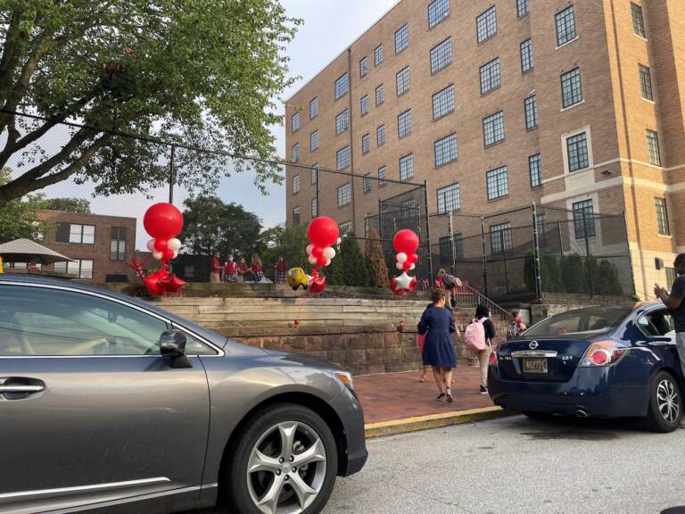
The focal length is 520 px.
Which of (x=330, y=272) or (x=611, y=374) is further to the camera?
(x=330, y=272)

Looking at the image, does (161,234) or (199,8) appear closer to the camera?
(161,234)

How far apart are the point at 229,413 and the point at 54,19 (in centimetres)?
886

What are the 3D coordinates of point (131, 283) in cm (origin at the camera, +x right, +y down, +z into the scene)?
(-384, 48, 942)

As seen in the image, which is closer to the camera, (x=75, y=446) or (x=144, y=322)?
(x=75, y=446)

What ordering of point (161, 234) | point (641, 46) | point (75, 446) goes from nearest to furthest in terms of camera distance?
point (75, 446) → point (161, 234) → point (641, 46)

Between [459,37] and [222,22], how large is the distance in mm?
27197

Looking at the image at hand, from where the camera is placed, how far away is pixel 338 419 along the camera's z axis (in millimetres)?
3516

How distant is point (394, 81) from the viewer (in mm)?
39938

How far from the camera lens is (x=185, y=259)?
34.6ft

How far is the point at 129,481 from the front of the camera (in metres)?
2.75

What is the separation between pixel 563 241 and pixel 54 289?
2031 cm

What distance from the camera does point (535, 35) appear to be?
28219mm

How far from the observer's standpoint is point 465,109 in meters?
33.5

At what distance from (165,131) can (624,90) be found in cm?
2103

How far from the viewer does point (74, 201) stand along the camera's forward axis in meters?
10.4

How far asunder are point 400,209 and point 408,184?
181cm

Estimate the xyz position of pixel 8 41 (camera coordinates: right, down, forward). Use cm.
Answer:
(-688, -443, 1065)

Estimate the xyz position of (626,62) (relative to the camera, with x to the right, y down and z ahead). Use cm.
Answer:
(1346, -924, 2452)

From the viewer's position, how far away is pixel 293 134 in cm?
5491

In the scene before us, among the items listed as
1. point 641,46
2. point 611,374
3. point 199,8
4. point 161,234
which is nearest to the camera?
point 611,374

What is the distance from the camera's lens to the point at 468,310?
48.0ft

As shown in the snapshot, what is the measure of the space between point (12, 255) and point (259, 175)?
7141 millimetres
